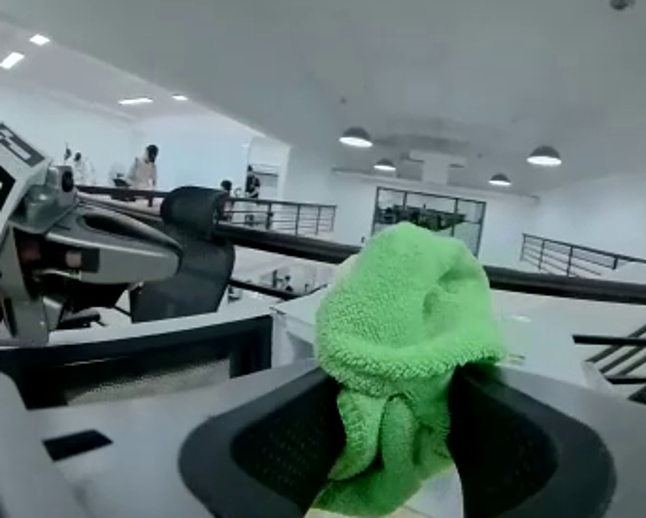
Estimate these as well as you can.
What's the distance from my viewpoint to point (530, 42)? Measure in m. ~2.227 meters
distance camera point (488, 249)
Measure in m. ~7.150 meters
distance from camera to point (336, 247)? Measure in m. ~1.080 meters
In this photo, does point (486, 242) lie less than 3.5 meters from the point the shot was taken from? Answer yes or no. No
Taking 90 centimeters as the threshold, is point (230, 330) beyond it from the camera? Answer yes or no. No
